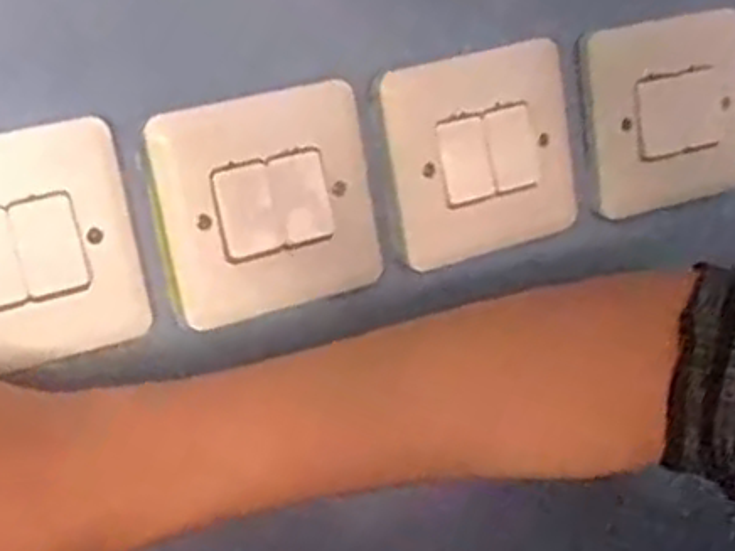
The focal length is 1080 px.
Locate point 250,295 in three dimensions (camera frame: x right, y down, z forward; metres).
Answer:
(-0.043, 0.007, 0.398)

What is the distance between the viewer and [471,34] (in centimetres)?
48.2

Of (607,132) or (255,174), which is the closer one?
(255,174)

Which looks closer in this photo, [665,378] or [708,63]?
[665,378]

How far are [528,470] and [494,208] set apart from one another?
10.8 centimetres

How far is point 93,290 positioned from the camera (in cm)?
37.2

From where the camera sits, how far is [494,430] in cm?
38.6

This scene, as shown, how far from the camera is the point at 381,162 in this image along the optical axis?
41.2cm

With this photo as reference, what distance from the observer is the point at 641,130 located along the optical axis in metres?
0.458

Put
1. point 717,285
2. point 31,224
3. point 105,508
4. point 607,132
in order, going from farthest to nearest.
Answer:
1. point 607,132
2. point 717,285
3. point 31,224
4. point 105,508

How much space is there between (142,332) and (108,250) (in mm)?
32

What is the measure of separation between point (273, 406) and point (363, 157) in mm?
105

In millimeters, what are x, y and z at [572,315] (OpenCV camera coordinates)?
(76, 15, 400)

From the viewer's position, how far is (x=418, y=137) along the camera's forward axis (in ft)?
1.357

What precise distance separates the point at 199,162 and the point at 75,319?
6.9 cm

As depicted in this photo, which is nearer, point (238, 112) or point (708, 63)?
point (238, 112)

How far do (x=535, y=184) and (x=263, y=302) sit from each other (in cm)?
12.1

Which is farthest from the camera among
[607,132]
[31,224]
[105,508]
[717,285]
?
[607,132]

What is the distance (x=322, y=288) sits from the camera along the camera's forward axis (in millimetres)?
407

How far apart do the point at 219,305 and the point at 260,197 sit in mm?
42

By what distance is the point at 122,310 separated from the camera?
37.9 cm

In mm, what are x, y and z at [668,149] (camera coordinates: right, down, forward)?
(130, -55, 465)

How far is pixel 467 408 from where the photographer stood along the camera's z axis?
0.385m
